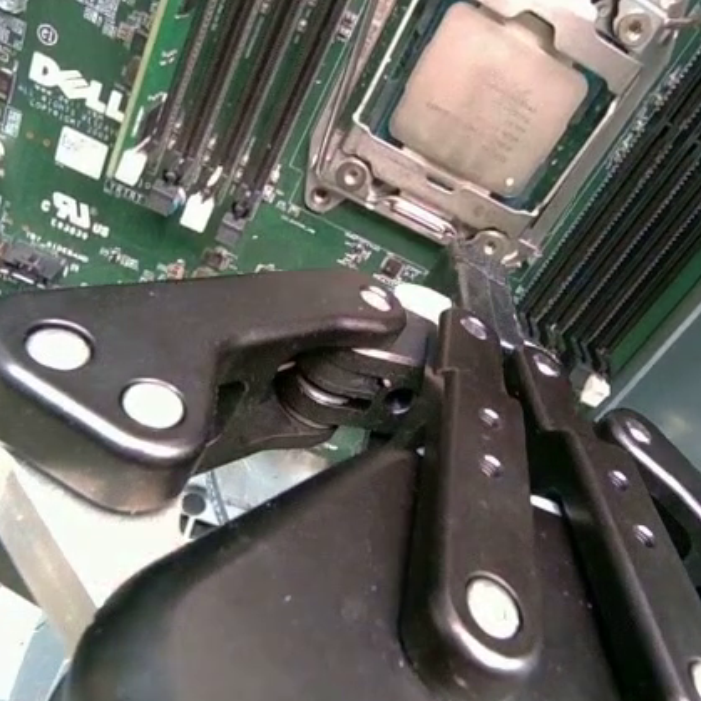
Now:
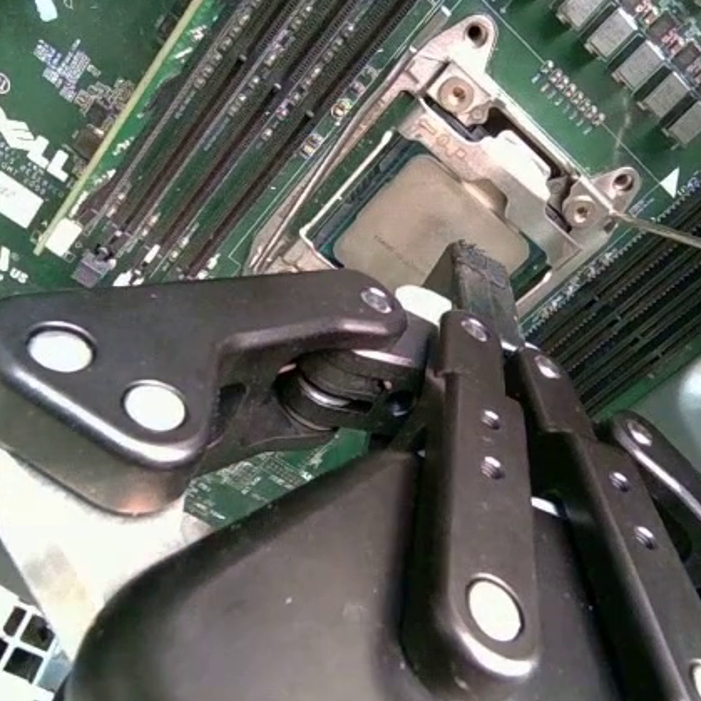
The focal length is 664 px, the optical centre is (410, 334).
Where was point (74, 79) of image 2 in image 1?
[112, 13]
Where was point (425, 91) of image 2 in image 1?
out of view
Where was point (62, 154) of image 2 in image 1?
[116, 94]
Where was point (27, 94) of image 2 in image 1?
[73, 40]
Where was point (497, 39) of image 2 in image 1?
out of view
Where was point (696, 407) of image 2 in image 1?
out of view
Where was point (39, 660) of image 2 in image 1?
hidden
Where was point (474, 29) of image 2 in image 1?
out of view
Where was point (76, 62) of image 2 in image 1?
out of view
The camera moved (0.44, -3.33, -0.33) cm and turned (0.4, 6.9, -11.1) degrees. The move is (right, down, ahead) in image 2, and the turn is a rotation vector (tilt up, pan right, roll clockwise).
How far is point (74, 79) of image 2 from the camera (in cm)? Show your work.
In image 1: (112, 13)
Lens distortion: small
With the camera's turn undone = (112, 13) rotated by (-0.4, -6.9, 11.1) degrees = (85, -62)
Parallax in y = -62 - 79 = -141 px
Pixels from centre = -62 - 334 = -396 px
Depth = (focal length * move down - pixels from centre * move ahead) / parallax = (664 * (-3.33) - (-396) * (-0.33)) / (-141) = (-2211.12 - 130.68) / (-141) = -2341.8 / (-141) = 16.6 cm
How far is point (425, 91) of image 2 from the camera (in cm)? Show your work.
In image 1: out of view, so can't triangulate
Estimated depth ≈ 16.4 cm
